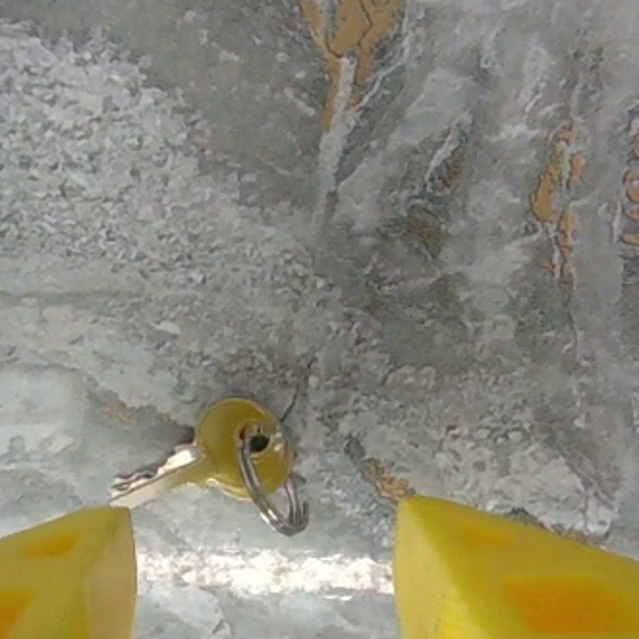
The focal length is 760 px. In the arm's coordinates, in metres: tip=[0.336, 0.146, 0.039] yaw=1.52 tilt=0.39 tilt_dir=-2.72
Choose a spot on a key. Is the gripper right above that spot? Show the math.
Key: at (205, 460)
Going straight down, the gripper lands at: (292, 467)
Gap right in the image: about -0.013 m
Gap up in the image: about 0.000 m
Image right, in the arm's axes = (cos(yaw), sin(yaw)) = (cos(1.52), sin(1.52)) = (0.051, 0.999)
Image up, in the arm's axes = (-sin(yaw), cos(yaw)) = (-0.999, 0.051)
Move = gap right * image right + gap up * image up = -0.013 * (0.051, 0.999) + 0.000 * (-0.999, 0.051) = (-0.001, -0.013) m
New position = tip + move = (0.336, 0.146) + (-0.001, -0.013) = (0.335, 0.133) m
Length of the move = sqrt((-0.001)^2 + (-0.013)^2) = 0.013 m
Lined up (within 0.02 m)? 0.013 < 0.02, so yes
